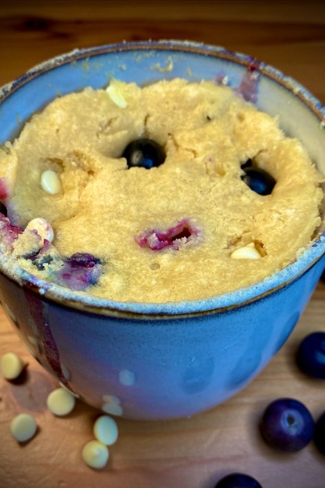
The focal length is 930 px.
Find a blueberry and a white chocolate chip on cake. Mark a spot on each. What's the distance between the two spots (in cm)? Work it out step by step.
Blueberry: pixel (287, 425), depth: about 27.8 cm
White chocolate chip on cake: pixel (246, 252), depth: about 26.2 cm
Gap in the image plane: about 5.3 cm
Depth gap = 27.8 - 26.2 = 1.6 cm
Total distance = sqrt(gap in the image plane^2 + depth gap^2) = sqrt(5.3^2 + 1.6^2) = 5.5 cm
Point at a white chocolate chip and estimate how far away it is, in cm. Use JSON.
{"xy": [60, 402], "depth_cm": 28.8}
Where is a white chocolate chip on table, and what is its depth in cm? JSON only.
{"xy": [23, 427], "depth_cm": 28.1}
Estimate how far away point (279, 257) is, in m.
0.26
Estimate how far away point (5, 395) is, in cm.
29.3
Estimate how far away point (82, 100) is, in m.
0.30
